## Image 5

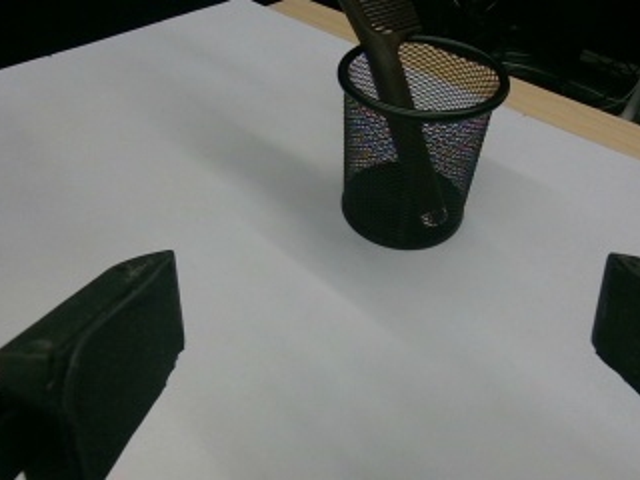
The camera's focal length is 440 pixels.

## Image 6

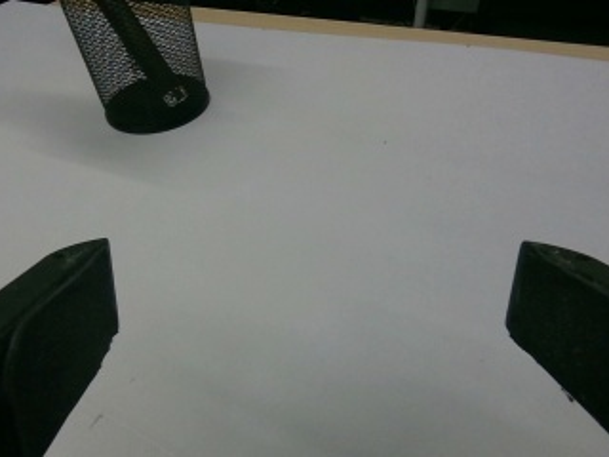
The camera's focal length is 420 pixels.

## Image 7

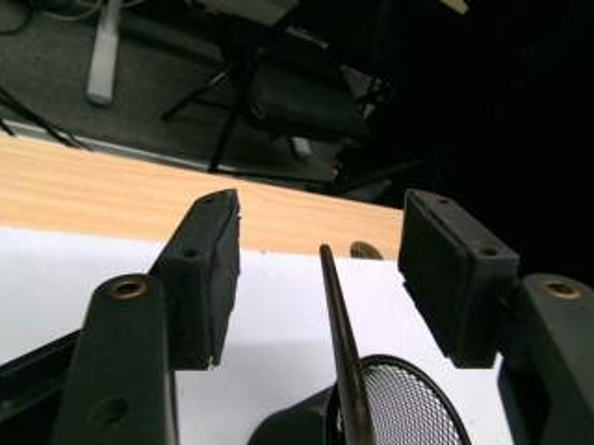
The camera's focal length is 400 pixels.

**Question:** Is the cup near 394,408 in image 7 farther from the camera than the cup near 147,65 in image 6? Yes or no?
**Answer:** no

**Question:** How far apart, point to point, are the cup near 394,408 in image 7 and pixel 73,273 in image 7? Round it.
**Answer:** 8 inches

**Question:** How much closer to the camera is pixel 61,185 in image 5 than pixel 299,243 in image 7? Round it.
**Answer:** 3 inches

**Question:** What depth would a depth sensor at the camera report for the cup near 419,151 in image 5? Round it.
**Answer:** 9 inches

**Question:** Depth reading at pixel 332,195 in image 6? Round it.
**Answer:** 10 inches

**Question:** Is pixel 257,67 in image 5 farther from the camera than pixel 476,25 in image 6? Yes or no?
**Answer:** no

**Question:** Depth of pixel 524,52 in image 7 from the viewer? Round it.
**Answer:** 46 inches

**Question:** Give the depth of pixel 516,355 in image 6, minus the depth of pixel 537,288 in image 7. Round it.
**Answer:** 4 inches

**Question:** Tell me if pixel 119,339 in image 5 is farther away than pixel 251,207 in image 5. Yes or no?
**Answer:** no

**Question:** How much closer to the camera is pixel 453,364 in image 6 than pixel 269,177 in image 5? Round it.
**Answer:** 6 inches

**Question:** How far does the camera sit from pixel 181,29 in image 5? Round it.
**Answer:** 20 inches

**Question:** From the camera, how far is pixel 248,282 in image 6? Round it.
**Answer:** 8 inches

